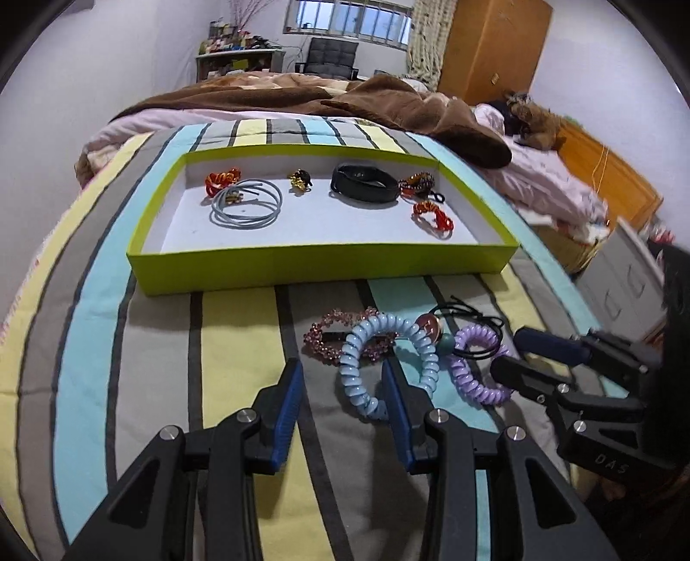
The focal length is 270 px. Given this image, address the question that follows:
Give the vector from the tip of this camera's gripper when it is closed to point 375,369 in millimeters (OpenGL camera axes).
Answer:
(18, -2, -1)

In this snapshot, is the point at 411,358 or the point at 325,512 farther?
the point at 411,358

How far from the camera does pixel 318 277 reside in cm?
15.6

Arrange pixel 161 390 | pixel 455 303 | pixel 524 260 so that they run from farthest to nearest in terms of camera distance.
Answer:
1. pixel 524 260
2. pixel 455 303
3. pixel 161 390

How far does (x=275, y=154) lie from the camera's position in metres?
0.224

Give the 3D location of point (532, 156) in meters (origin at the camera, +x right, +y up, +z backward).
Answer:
(0.999, 0.732, -0.969)

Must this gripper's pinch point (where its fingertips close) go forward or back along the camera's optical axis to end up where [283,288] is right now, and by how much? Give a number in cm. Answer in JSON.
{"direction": "forward", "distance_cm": 2.6}

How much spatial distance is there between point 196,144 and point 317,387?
346mm

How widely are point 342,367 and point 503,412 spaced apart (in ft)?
0.331

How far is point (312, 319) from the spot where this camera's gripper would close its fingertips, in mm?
32

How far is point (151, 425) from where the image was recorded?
0.091m

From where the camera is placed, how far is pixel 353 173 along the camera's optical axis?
0.240 m

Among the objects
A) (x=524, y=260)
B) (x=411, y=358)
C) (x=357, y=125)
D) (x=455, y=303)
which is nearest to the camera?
(x=411, y=358)

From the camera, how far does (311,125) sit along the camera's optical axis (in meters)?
0.355

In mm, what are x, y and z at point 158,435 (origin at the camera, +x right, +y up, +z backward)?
(-57, -43, -60)

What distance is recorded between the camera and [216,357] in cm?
12.2

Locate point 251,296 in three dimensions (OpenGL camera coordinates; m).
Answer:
(-0.052, 0.000, -0.148)

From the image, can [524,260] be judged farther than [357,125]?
No

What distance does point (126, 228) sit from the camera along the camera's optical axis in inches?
6.44

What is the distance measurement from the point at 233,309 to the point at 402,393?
0.101 metres

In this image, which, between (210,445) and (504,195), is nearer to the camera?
(210,445)

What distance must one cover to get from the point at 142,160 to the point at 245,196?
20.8cm

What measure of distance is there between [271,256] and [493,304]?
0.163m

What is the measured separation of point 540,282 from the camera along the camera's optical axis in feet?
0.698

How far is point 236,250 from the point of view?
0.406ft

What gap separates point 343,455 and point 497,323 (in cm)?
13.6

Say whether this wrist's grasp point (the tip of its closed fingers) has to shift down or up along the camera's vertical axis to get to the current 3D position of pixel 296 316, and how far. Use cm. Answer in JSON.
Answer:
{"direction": "up", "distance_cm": 2.4}
